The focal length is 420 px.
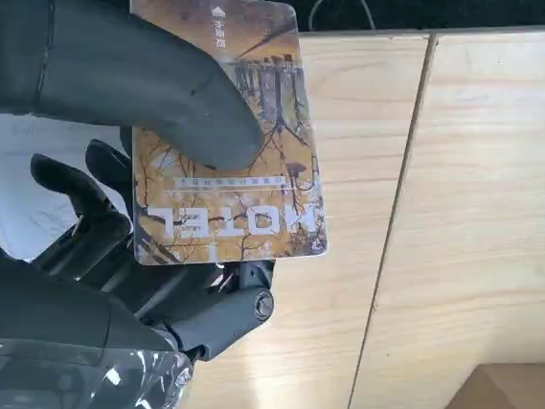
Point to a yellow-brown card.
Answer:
[258,202]

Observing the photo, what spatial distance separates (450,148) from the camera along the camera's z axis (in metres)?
0.231

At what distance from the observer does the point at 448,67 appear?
0.665 feet

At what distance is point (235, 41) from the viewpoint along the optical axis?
0.421ft

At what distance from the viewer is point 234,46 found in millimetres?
128

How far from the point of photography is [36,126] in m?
0.168

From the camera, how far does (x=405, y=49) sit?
19.2 cm
